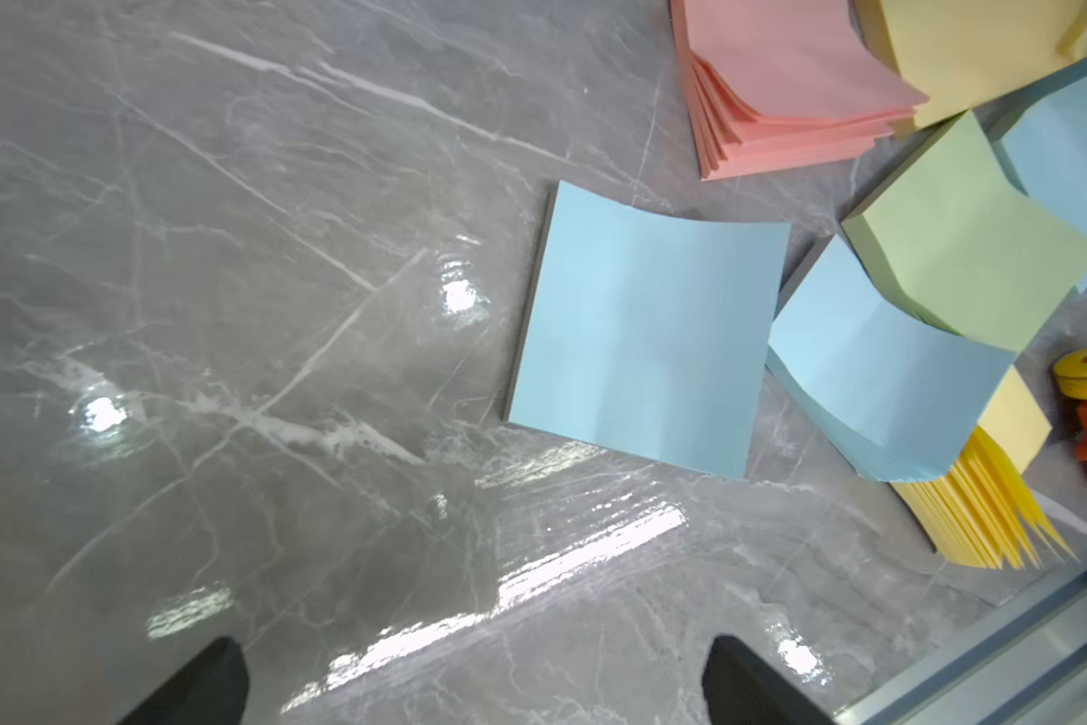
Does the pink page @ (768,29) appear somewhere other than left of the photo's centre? yes
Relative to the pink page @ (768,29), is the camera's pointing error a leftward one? yes
